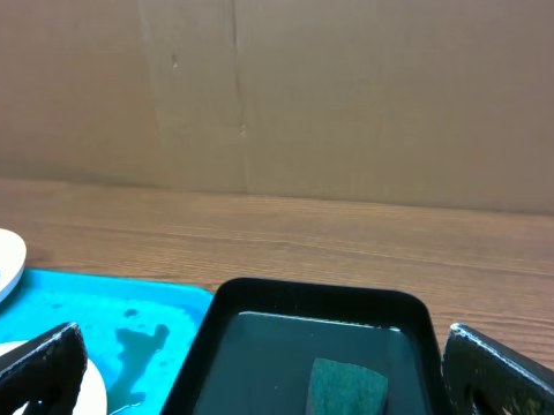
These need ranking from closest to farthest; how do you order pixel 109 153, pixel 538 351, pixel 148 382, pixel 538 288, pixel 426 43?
pixel 148 382 → pixel 538 351 → pixel 538 288 → pixel 426 43 → pixel 109 153

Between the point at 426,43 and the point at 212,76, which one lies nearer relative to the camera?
the point at 426,43

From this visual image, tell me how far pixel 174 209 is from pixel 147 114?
17.2 cm

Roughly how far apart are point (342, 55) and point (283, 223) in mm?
251

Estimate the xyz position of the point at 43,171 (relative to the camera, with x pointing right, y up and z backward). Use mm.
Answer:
(-481, 75, -747)

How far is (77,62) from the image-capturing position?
61.4 centimetres

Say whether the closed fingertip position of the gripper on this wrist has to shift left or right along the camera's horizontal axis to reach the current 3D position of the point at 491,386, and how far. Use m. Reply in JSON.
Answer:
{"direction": "right", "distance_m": 0.048}

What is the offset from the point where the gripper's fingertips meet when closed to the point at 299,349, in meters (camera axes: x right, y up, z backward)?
(0.023, -0.091, -0.236)

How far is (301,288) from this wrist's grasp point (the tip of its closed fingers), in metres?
0.268

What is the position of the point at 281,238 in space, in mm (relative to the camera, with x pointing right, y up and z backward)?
(5, -42, -523)

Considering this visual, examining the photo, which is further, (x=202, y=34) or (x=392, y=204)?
(x=392, y=204)

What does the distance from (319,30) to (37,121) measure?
0.551 meters

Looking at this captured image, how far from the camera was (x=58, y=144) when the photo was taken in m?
0.705

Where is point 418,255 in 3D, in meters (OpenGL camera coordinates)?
(0.178, -0.060, -0.479)

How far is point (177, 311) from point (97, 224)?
26.7 cm

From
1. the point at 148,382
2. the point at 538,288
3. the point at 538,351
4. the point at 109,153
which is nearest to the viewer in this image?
the point at 148,382

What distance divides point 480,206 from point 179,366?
499mm

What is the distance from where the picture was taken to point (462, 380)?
0.088m

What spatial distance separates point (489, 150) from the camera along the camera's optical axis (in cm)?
54.2

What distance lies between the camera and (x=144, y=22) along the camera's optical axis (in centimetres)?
55.8

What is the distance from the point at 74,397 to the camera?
0.089 meters

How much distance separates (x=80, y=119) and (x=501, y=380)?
74.1 cm

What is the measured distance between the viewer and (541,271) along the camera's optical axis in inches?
17.46

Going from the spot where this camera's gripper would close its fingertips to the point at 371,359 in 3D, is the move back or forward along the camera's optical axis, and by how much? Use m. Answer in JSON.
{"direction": "forward", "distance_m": 0.226}

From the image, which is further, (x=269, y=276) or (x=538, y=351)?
(x=269, y=276)

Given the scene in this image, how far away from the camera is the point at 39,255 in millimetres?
481

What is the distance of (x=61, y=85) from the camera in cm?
64.2
